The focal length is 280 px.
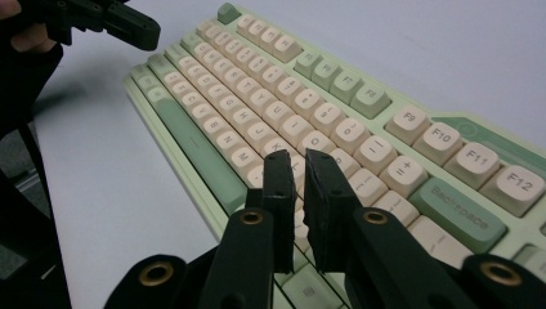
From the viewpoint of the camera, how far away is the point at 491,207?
0.128 meters

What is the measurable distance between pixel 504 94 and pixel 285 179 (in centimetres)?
20.5

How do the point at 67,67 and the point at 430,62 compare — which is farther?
the point at 67,67

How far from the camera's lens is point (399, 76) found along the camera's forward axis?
8.94 inches

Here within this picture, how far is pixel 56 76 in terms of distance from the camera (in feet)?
1.109

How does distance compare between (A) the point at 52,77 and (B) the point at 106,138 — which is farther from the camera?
(A) the point at 52,77

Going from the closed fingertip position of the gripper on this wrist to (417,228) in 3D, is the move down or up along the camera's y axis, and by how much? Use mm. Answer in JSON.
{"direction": "down", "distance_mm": 27}

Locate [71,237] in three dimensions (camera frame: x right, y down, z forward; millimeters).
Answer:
(-143, 59, 198)

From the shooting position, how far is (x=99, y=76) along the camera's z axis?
318 mm

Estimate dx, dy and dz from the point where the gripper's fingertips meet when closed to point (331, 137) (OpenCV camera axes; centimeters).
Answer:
(2.7, -1.7, 5.6)

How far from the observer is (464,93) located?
20.5cm

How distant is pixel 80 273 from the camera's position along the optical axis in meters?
0.180

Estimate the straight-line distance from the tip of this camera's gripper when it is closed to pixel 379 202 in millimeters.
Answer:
54

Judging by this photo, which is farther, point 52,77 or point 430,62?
point 52,77

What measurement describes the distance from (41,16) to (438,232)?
30.6cm

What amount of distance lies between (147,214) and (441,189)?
0.597 feet

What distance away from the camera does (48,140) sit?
0.267 m

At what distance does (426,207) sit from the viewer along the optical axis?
0.131 meters

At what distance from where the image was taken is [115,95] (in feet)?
0.949

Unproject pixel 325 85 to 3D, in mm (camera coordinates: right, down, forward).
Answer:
(36, -47, 192)

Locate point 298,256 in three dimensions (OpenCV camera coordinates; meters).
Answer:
(0.012, 0.049, 0.133)

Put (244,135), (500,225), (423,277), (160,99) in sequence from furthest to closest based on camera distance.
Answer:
1. (160,99)
2. (244,135)
3. (500,225)
4. (423,277)

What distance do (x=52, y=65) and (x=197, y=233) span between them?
229 mm

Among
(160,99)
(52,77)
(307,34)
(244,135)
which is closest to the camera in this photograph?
(244,135)

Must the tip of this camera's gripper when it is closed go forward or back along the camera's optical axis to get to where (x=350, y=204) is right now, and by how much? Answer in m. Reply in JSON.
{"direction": "back", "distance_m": 0.042}

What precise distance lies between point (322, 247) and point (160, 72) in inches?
8.97

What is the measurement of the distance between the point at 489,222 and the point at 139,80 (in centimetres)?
26.5
